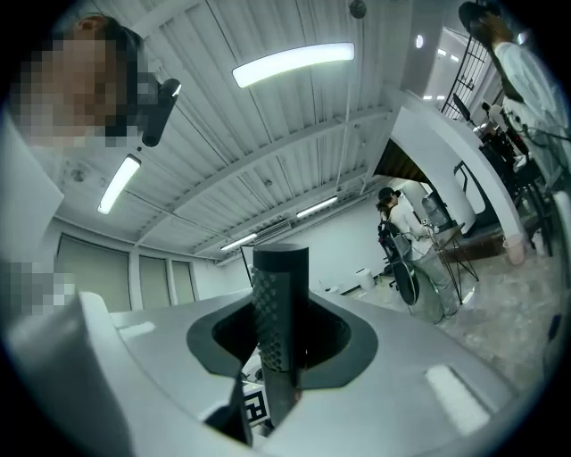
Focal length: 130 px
Need depth of the point at [242, 203] from the camera.
[A] 5.97 m
[B] 12.67 m
[C] 2.81 m
[D] 1.32 m
Answer: C
i need the depth for the point at [370, 208]
[A] 7.74 m
[B] 4.27 m
Answer: B
The point at [227, 140] to the point at [242, 203], how far?
[A] 0.95 m
[B] 3.44 m
[C] 2.24 m
[D] 1.46 m
Answer: D
Depth check: which is nearer the camera, the point at [255, 215] or the point at [336, 225]?
[A] the point at [255, 215]
[B] the point at [336, 225]
Answer: A
Now determine: the point at [197, 277] or the point at [227, 140], which is farther from the camera?
[A] the point at [227, 140]
[B] the point at [197, 277]
Answer: B
